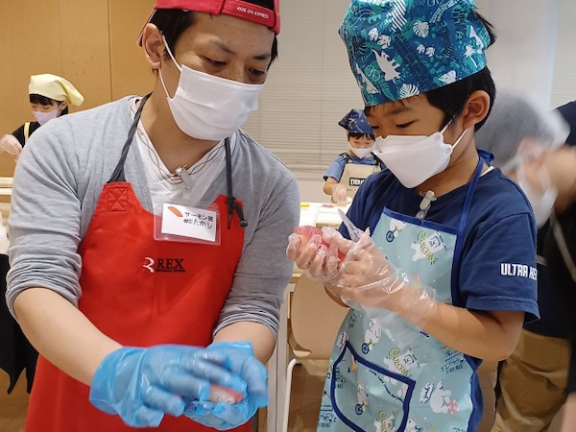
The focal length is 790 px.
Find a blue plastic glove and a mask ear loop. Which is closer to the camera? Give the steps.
Blue plastic glove: at (157, 382), depth ≈ 104.6 cm
Mask ear loop: at (160, 68), depth ≈ 131.8 cm
Comparison: 104.6 < 131.8
Closer: blue plastic glove
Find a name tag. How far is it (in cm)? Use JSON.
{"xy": [189, 223], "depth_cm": 126.7}
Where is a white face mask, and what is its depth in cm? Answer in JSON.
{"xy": [210, 103], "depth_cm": 128.9}
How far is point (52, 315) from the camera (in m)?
1.133
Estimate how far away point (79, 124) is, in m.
1.264
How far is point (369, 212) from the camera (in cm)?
138.3
